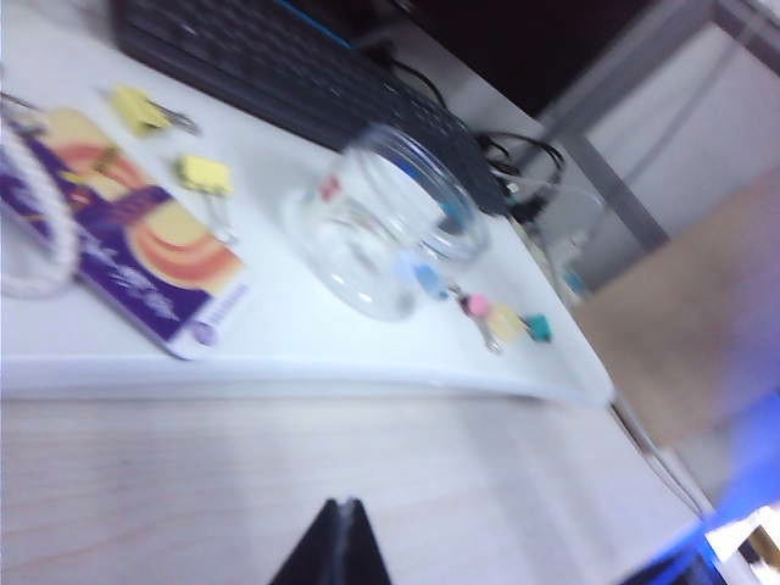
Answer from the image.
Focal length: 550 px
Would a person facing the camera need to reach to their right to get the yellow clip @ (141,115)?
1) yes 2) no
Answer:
1
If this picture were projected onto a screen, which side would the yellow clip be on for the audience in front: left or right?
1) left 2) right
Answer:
1
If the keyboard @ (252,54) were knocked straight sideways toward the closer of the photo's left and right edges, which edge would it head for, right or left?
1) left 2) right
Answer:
1
